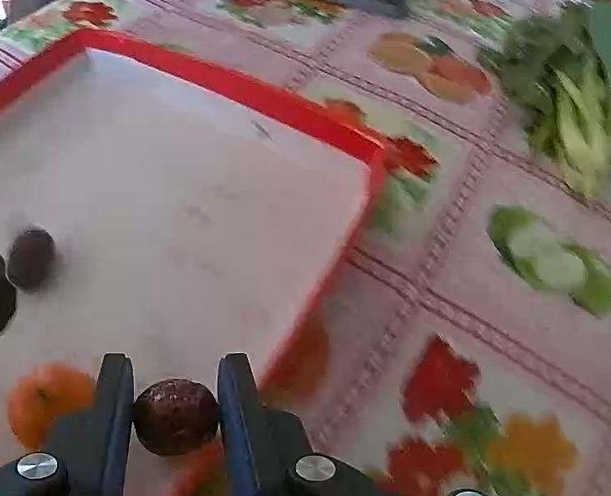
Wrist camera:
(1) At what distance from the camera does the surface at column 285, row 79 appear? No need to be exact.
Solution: approximately 308 millimetres
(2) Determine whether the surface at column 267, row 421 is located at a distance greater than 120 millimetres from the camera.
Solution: no
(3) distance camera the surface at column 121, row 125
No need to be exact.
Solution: approximately 260 millimetres
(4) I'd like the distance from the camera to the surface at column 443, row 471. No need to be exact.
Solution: approximately 181 millimetres
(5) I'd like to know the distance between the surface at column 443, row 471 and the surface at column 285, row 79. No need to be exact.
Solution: approximately 236 millimetres
